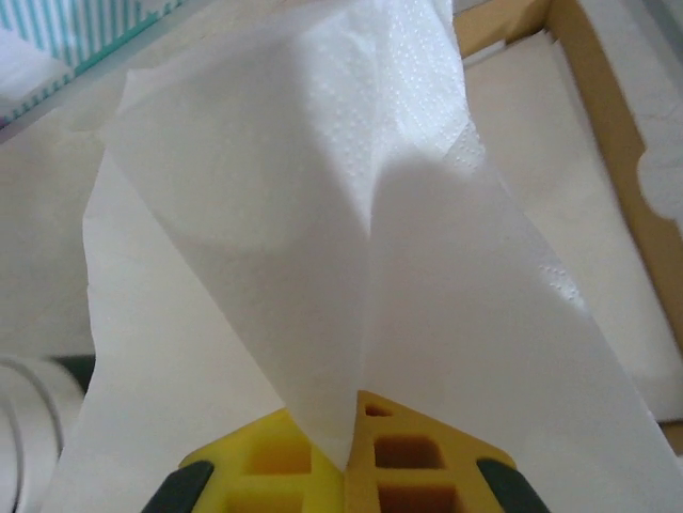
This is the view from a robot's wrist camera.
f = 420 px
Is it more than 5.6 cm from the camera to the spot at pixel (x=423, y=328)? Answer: yes
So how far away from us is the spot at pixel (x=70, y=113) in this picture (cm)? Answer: 34.5 cm
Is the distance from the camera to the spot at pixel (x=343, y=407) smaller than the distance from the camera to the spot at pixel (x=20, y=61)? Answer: yes
